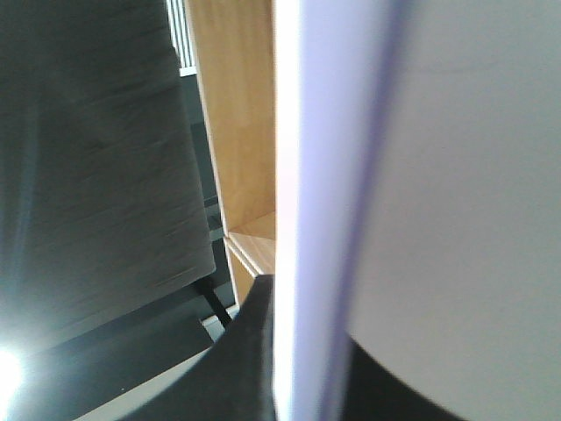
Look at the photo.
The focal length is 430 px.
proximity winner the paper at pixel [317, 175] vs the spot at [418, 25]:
the paper at pixel [317, 175]
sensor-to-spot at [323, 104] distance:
67 mm
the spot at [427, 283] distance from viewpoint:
292 mm
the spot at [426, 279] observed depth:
292 mm
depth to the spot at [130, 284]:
1590 mm
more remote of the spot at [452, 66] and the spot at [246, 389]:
the spot at [452, 66]
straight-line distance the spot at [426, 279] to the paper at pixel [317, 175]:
253 mm
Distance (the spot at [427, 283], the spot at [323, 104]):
254 mm
